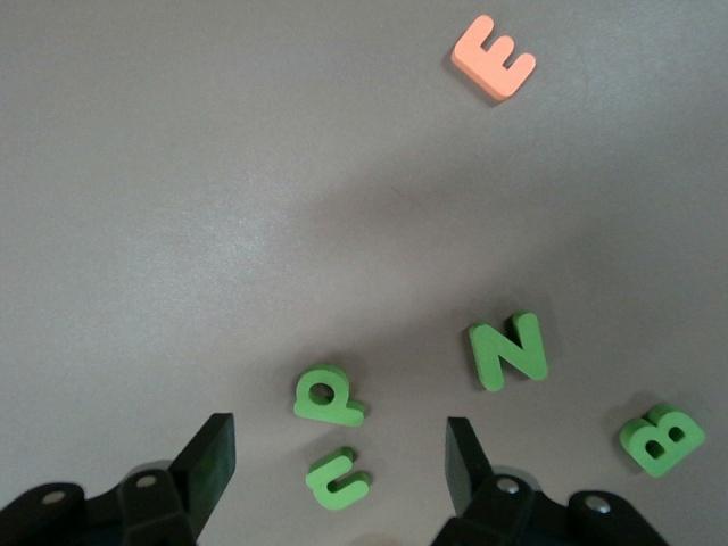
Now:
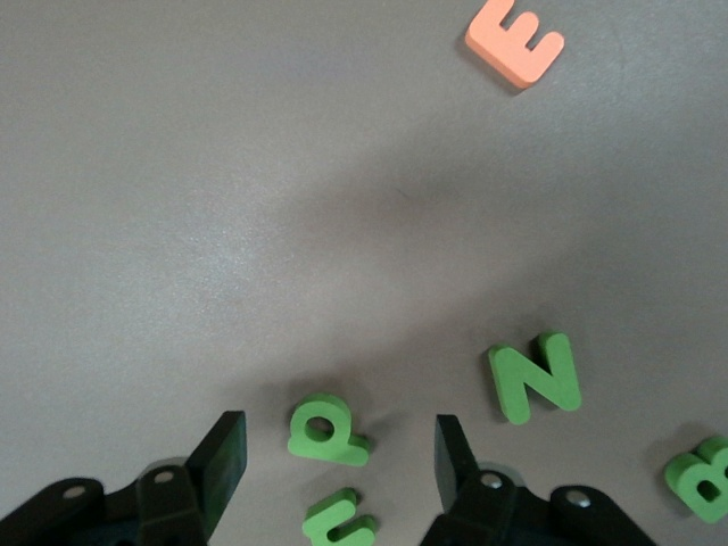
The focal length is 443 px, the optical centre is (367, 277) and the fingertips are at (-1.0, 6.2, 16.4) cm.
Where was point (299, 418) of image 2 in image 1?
[304, 384]
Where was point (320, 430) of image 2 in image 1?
[322, 395]
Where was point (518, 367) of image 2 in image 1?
[493, 342]
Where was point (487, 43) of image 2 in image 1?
[469, 62]
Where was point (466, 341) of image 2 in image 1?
[450, 320]
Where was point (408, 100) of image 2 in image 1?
[402, 109]
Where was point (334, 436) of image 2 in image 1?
[334, 400]
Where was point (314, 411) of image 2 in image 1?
[317, 378]
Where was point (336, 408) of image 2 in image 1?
[336, 376]
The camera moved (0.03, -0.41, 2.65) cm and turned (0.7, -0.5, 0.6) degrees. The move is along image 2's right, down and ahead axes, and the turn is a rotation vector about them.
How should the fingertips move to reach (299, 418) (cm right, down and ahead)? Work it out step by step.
In image 1: (304, 384)
Lens distortion: small
With the camera's turn undone = (304, 384) rotated by (-0.7, 0.5, -0.6) degrees = (309, 390)
Disparity in y = 390 - 418 = -28 px
Pixels from centre = 390 - 277 = 113 px
Depth = (focal length * move down - pixels from centre * move ahead) / disparity = (443 * (-0.41) - 113 * 2.65) / (-28) = (-181.63 - 299.45) / (-28) = -481.08 / (-28) = 17.2 cm
Right of the camera = (x - centre x) * depth / focal length = (299 - 367) * 17.2 / 443 = -2.6 cm
Down from the camera = (y - centre y) * depth / focal length = (418 - 277) * 17.2 / 443 = 5.5 cm
Offset = (right, down, depth) - fingertips = (-2.6, 5.5, 17.2) - (-1.0, 6.2, 16.4) = (-1.6, -0.7, 0.8) cm
Between the fingers? maybe
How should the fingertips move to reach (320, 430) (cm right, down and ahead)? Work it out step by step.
In image 1: (322, 395)
Lens distortion: small
With the camera's turn undone = (322, 395) rotated by (-0.7, 0.5, -0.6) degrees = (327, 401)
Disparity in y = 401 - 430 = -29 px
Pixels from centre = 401 - 277 = 124 px
Depth = (focal length * move down - pixels from centre * move ahead) / disparity = (443 * (-0.41) - 124 * 2.65) / (-29) = (-181.63 - 328.6) / (-29) = -510.23 / (-29) = 17.6 cm
Right of the camera = (x - centre x) * depth / focal length = (320 - 367) * 17.6 / 443 = -1.9 cm
Down from the camera = (y - centre y) * depth / focal length = (430 - 277) * 17.6 / 443 = 6.1 cm
Offset = (right, down, depth) - fingertips = (-1.9, 6.1, 17.6) - (-1.0, 6.2, 16.4) = (-0.9, -0.1, 1.2) cm
Between the fingers? maybe
